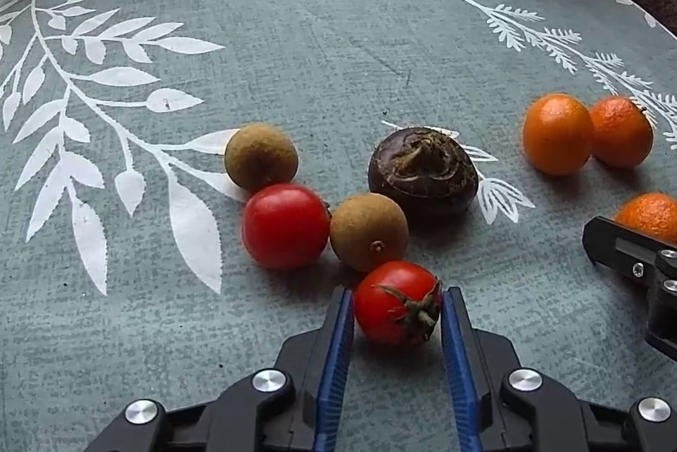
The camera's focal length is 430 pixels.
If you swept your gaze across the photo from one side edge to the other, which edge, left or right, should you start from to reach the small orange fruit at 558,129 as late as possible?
Left

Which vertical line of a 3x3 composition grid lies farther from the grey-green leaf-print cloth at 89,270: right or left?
Right

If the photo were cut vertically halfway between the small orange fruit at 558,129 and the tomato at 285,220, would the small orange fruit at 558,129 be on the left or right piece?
Right

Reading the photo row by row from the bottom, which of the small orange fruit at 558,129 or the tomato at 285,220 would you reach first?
The tomato

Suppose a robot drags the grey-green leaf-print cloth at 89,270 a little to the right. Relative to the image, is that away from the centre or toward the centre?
Toward the centre

